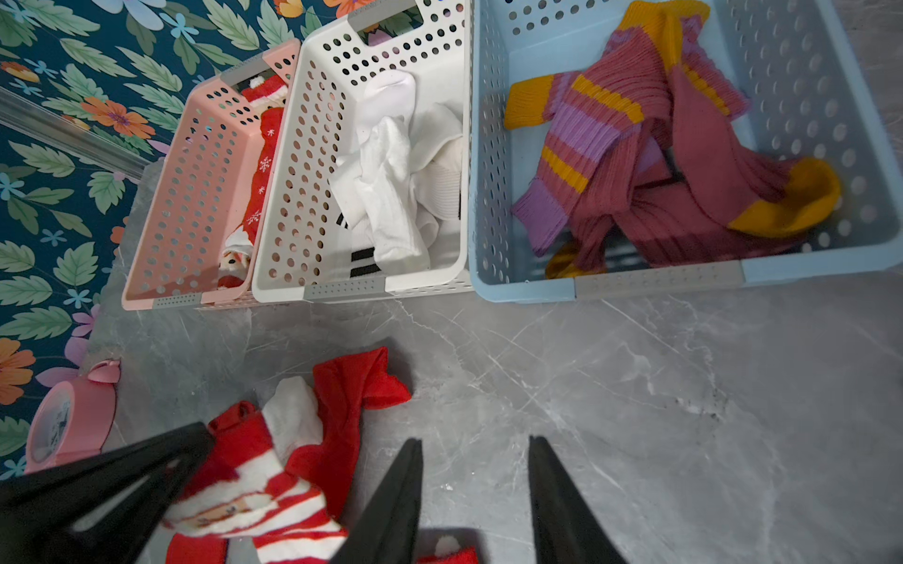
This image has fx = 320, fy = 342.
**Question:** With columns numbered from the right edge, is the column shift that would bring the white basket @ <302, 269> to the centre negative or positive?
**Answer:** negative

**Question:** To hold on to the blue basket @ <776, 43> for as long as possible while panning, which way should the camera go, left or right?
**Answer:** right

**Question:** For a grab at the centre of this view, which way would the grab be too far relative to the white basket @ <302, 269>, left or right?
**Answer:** right

